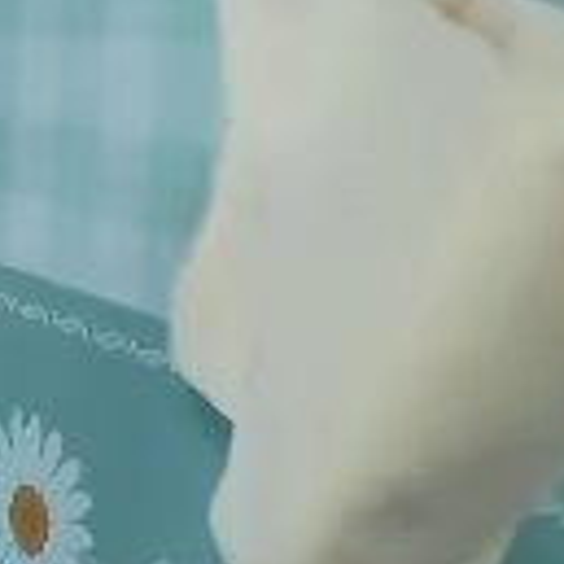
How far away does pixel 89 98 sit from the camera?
20.83 inches

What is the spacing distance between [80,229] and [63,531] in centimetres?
17.0

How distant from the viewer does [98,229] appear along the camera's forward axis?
526mm

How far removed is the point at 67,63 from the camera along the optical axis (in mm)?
542

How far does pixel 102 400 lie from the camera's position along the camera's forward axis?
528 mm

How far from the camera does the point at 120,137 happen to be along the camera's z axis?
0.512 metres

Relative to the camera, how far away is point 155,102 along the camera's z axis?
0.491 meters

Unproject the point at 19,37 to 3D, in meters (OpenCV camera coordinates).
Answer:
(-0.146, -0.135, 0.572)

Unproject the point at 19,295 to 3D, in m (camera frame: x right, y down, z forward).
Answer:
(-0.151, 0.008, 0.580)

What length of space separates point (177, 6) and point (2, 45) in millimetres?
154

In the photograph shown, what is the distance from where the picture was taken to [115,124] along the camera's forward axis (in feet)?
1.684

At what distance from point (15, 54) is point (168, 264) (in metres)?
0.175

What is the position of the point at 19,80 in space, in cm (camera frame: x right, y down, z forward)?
(-14.7, -11.2, 57.4)

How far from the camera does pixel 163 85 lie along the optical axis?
0.487m

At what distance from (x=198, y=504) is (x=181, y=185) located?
0.153 m

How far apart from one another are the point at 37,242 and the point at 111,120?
0.303ft

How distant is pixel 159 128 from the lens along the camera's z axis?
0.490m
